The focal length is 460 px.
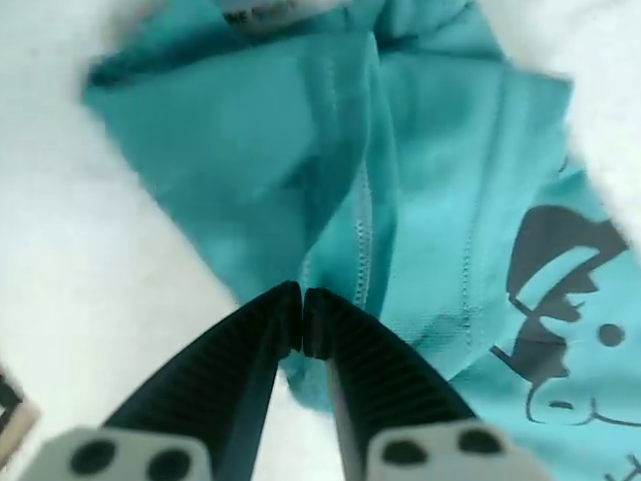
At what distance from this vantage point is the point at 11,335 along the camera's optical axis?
183mm

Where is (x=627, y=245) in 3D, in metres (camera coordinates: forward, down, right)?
(0.168, 0.002, 0.112)

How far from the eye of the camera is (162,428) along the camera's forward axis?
0.081 metres

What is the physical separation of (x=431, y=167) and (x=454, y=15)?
0.150ft

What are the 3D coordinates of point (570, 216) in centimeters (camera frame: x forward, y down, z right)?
(16.4, -0.8, 8.9)

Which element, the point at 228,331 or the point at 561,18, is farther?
the point at 561,18

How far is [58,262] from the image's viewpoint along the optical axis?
171 mm

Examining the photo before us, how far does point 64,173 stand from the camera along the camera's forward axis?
0.159 m

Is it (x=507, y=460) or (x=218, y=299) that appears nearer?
(x=507, y=460)

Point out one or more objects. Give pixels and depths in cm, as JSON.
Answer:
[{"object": "teal shirt", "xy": [444, 198], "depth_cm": 14.9}]

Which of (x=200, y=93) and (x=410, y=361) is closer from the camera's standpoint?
(x=410, y=361)

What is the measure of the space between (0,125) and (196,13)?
7.5 cm

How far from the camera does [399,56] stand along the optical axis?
0.463 ft

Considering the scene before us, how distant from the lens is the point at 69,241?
168 mm

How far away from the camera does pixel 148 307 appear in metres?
0.178

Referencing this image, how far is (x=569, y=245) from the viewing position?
0.167 m

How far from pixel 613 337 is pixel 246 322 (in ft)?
0.480

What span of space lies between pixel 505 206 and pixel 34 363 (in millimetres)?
189
